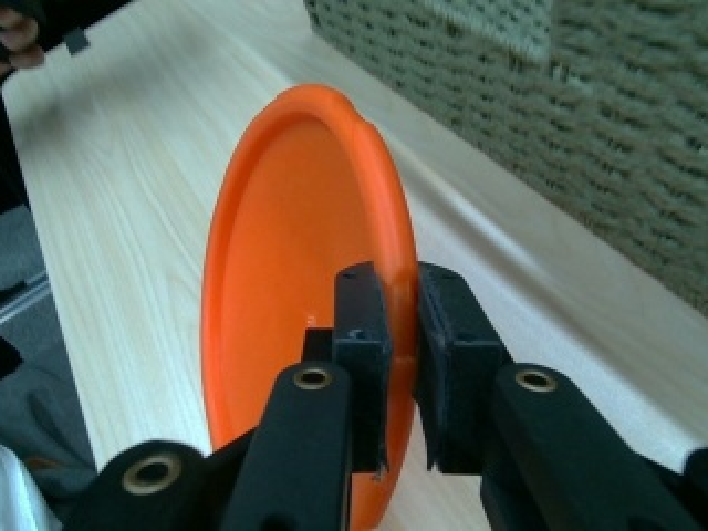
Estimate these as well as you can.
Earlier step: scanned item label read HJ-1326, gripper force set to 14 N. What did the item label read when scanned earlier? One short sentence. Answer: The scanned label read HJ-1326.
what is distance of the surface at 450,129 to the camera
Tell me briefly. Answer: Roughly 10.9 inches from the viewpoint.
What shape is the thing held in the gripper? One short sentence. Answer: It's a round, shallow dish shape with a raised rim.
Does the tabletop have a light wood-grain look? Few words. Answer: Yes, light wood grain.
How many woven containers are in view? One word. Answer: One
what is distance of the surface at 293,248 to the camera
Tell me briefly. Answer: Approximately 8.1 inches.
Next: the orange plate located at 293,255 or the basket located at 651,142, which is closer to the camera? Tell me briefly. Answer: the basket
